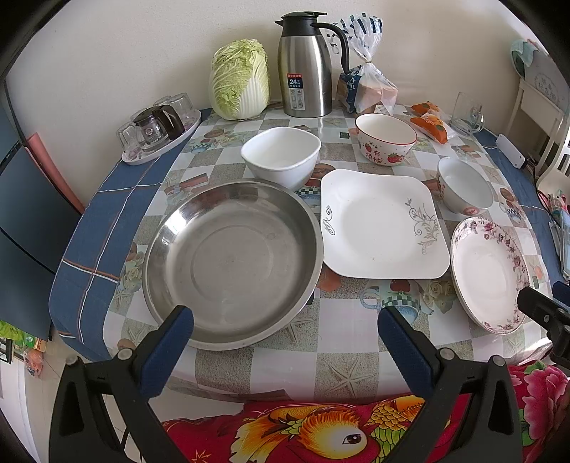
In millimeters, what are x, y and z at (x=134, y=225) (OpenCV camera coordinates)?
(-280, -37, 339)

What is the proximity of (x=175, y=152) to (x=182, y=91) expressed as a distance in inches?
11.10

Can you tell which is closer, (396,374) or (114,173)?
(396,374)

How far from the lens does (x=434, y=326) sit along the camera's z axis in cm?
19.8

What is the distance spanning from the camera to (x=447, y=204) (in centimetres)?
26.8

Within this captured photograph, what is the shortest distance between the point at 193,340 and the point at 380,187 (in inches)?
12.44

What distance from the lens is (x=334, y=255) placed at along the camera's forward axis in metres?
0.242

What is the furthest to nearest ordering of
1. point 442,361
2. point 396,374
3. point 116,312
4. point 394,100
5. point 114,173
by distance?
point 114,173
point 394,100
point 116,312
point 396,374
point 442,361

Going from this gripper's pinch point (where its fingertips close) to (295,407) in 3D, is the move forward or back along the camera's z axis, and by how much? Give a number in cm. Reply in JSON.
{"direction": "forward", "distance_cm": 2.0}

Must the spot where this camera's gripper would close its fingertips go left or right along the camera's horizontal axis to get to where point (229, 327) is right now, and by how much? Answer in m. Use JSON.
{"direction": "left", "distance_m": 0.062}

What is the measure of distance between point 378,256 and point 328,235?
0.068 meters

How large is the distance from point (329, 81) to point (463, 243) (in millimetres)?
449

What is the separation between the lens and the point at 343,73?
39.9 centimetres

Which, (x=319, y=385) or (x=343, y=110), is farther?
(x=343, y=110)

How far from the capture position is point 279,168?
0.269 meters

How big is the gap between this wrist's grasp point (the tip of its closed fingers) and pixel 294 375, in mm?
118

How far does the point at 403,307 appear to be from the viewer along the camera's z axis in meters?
0.218

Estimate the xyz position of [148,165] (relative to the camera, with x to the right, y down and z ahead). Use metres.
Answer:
(-0.340, -0.198, 0.445)

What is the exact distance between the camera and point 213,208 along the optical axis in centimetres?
32.0

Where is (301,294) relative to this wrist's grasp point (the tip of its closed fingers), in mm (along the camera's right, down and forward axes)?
(18, 15, 86)

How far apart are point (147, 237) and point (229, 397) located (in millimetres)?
277

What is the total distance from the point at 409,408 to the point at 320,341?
12.0 cm

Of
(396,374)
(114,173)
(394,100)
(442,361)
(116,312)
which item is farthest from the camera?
(114,173)

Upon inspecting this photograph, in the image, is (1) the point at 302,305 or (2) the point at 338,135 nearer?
(1) the point at 302,305

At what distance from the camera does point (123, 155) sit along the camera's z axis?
49.2 cm

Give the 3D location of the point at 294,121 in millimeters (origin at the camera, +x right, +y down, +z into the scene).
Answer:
(25, -292, 458)

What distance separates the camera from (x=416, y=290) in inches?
8.87
